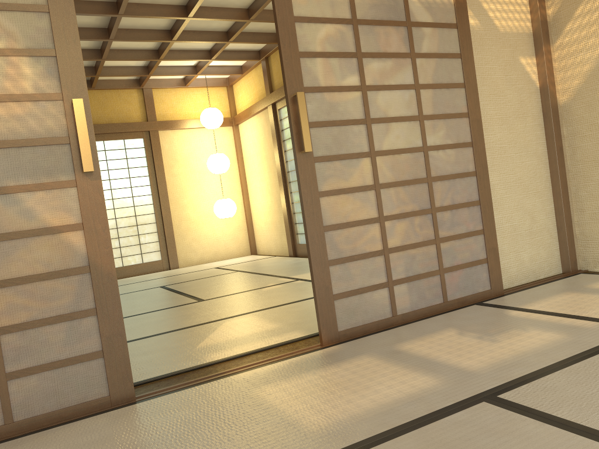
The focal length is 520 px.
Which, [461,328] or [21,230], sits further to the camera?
[461,328]

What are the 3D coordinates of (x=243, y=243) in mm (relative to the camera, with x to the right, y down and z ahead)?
(-965, 325, 8872)

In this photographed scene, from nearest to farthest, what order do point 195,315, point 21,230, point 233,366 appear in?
point 21,230 < point 233,366 < point 195,315

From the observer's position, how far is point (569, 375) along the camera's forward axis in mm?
1823

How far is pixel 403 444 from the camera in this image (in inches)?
59.0

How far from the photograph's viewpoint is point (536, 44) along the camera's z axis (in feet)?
11.8

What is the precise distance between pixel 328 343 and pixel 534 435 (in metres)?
1.32

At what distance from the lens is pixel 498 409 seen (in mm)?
1637

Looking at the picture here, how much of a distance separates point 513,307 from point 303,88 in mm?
1655

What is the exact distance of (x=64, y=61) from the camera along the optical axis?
7.02 feet

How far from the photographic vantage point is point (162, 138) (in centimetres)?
831

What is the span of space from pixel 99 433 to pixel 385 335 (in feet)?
4.66

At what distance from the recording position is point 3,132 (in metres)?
2.04

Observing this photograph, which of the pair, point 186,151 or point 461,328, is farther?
point 186,151

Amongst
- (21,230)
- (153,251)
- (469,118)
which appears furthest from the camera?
(153,251)

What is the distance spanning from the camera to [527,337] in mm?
2319

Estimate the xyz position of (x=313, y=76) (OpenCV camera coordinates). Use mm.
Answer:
(71, -768, 2686)

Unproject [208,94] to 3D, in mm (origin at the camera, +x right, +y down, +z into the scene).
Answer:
(-1424, -2037, 8120)

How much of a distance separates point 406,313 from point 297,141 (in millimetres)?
1136

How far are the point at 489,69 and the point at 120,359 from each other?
283 centimetres

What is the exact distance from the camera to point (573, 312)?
260 cm

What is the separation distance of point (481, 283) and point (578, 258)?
3.21 feet

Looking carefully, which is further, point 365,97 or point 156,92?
point 156,92
